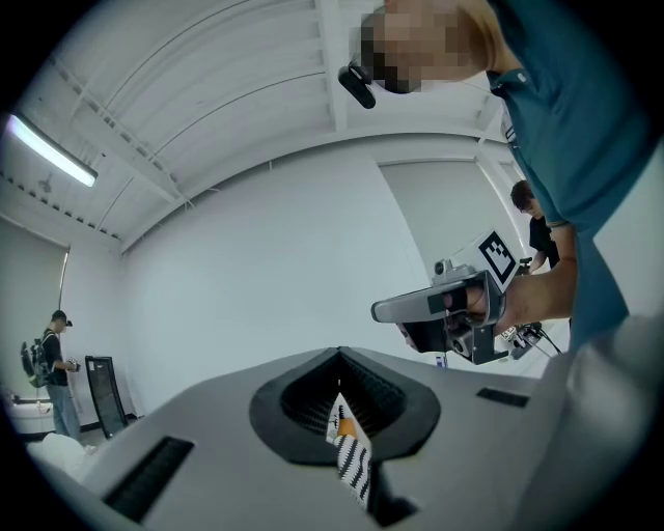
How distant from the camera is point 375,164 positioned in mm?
1213

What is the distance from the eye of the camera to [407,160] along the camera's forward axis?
1343 millimetres

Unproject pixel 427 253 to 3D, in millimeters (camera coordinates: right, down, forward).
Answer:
(729, -101, 1102)

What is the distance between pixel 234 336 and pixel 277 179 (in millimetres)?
1354

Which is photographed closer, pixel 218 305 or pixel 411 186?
pixel 218 305

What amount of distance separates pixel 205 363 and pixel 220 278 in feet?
2.396

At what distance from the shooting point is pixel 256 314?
39.42 inches

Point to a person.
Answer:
[52,362]

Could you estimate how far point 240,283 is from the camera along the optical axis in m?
1.075

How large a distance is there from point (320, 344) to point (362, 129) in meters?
1.755

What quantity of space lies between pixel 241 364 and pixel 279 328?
1.422 feet

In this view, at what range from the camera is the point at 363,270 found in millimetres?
990

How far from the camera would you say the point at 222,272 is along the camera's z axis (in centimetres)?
112.0

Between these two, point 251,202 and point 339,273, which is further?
point 251,202

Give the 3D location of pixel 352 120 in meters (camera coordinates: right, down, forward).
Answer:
(0.171, -1.326, 1.113)

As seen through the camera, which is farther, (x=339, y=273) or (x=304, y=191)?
(x=304, y=191)

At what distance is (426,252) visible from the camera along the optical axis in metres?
1.106

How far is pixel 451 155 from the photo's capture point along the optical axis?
1.307m
